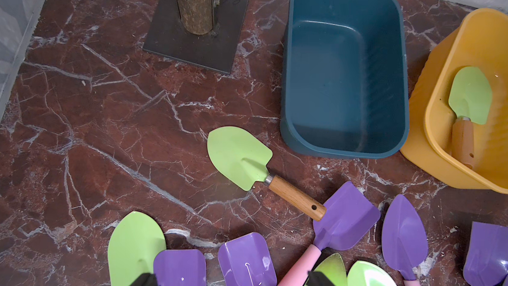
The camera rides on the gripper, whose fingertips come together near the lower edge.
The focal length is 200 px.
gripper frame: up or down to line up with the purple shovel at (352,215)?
Down.
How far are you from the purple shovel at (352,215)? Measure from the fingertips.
27.1 centimeters.
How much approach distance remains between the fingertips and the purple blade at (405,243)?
16.1 centimeters.
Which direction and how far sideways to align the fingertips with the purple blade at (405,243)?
Right by 26.0 centimeters.
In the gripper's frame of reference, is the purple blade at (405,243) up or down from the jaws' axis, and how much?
Down by 14.4 centimeters.
